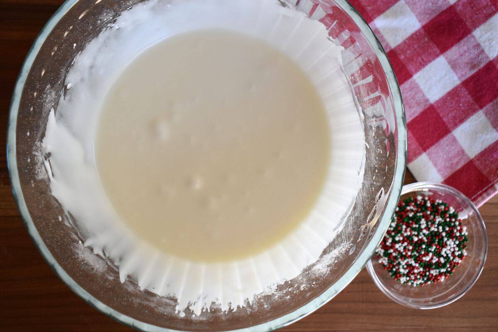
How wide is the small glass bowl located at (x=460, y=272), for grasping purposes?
roughly 0.073 meters
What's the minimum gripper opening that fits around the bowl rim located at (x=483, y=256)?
Approximately 0.075 meters.
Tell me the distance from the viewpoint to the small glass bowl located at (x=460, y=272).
Around 0.375 meters.
